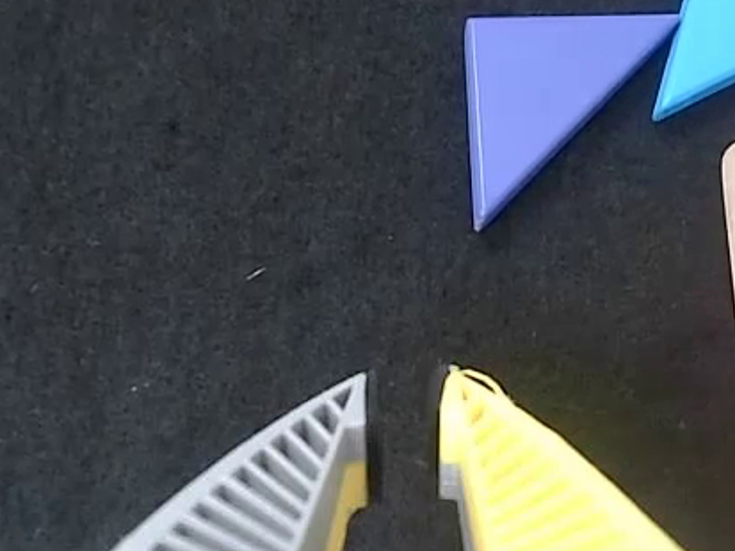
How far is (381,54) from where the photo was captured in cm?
18.4

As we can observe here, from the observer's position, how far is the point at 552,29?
0.571ft

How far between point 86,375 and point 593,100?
12.1 cm

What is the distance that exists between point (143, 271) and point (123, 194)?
1.8cm

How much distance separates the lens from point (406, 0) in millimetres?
187

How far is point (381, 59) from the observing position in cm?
18.4

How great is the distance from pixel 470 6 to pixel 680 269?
0.250ft

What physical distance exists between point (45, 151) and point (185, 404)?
2.54 inches

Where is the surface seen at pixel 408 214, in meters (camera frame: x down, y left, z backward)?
(-0.013, -0.009, -0.175)

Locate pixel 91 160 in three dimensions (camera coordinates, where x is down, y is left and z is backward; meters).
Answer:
(-0.025, 0.060, -0.182)

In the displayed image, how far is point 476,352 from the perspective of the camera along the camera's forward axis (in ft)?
0.549

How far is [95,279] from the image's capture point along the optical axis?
0.175 m

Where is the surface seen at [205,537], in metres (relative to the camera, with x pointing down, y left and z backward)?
(0.029, 0.018, -0.092)

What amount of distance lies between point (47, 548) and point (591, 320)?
0.118 meters

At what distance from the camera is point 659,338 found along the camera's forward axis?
0.166 meters

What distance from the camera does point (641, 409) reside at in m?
0.163

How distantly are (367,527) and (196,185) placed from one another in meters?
0.081

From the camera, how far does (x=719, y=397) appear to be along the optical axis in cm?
16.3
